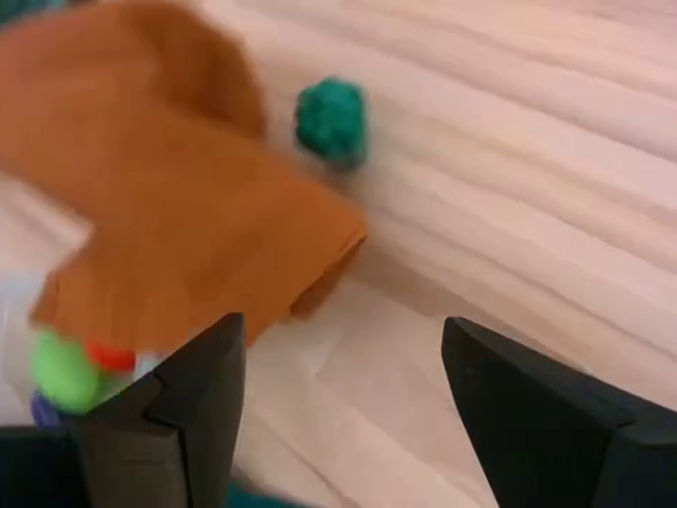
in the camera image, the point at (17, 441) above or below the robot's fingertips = below
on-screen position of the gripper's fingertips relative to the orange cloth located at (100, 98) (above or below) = below
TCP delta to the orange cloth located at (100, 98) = left by 7.7 centimeters, then up by 5.3 centimeters, then forward by 6.5 centimeters
